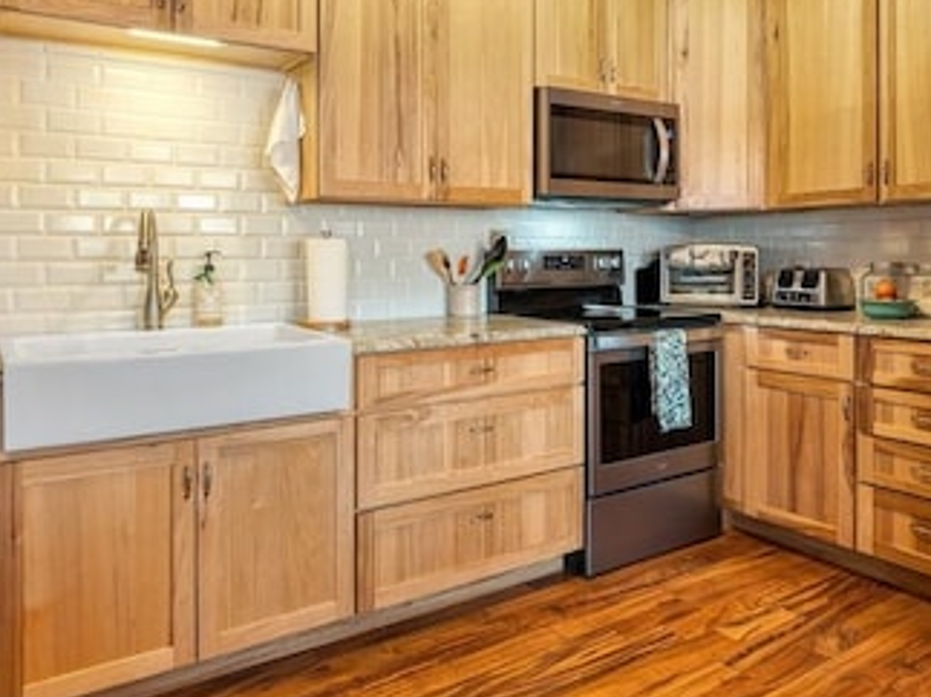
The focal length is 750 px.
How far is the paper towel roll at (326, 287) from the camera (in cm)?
262.1
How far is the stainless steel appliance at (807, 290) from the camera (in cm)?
322.7
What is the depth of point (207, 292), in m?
2.479
